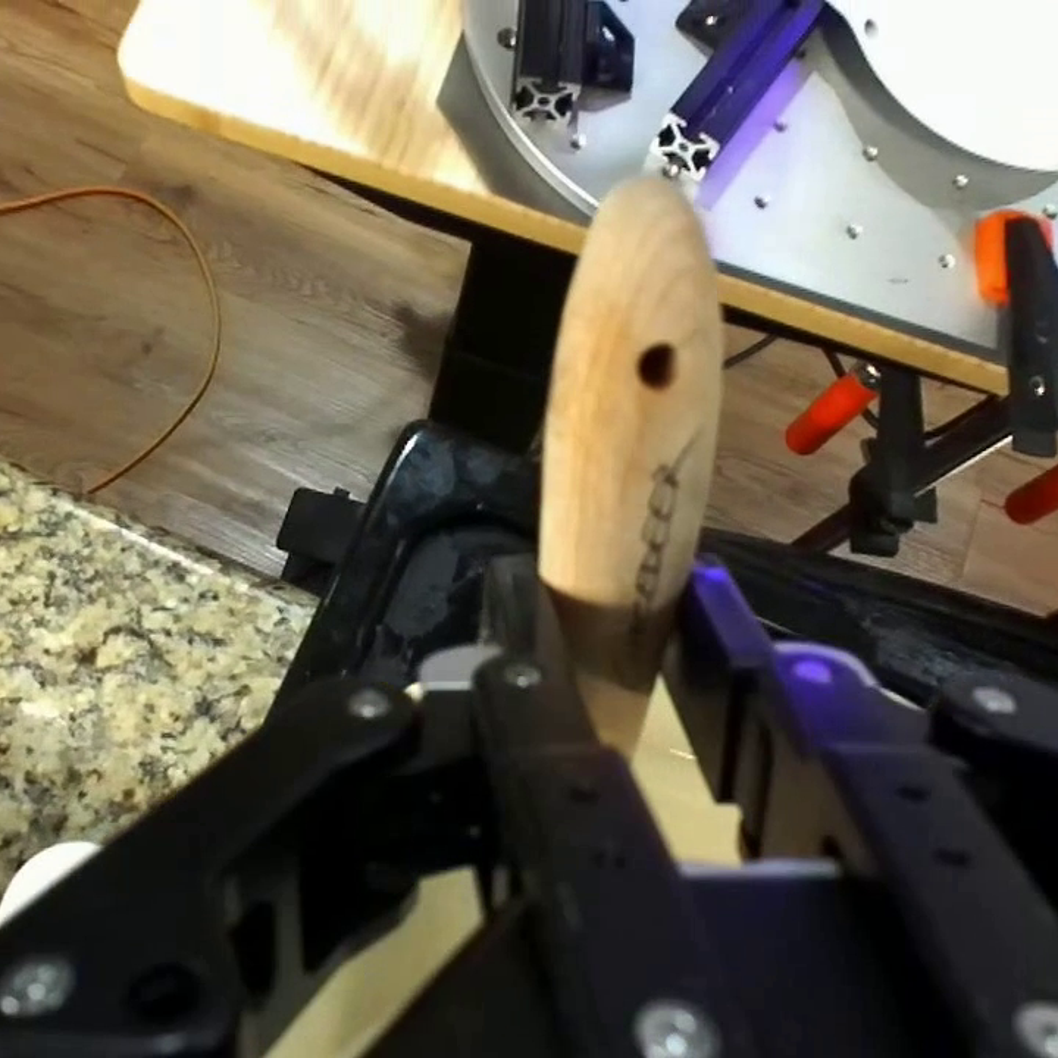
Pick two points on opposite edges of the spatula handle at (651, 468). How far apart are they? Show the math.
Actual span ≈ 2.4 cm
Edges: (541, 450), (712, 478)
Apparent span = √((712 - 541)² + (478 - 450)²) = 173 px
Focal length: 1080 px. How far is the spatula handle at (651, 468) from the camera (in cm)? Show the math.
Distance = focal length × actual span / apparent span = 1080 × 2.4 / 173 = 15.0 cm
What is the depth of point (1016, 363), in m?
0.42
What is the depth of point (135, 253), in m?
1.41
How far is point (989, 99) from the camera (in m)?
0.41
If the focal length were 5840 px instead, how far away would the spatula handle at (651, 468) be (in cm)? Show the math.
Distance = focal length × actual span / apparent span = 5840 × 2.4 / 173 = 81.0 cm
